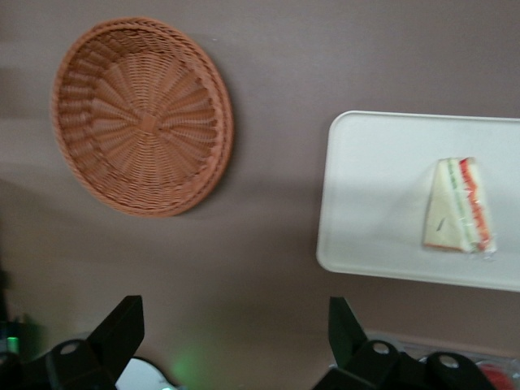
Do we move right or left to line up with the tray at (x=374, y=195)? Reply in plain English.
I'd say right.
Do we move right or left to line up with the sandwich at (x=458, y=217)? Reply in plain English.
I'd say right.
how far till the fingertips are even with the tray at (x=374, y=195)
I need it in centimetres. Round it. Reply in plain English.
Still 34cm.
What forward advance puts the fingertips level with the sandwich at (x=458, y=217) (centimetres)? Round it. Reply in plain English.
The sandwich at (x=458, y=217) is 26cm ahead.
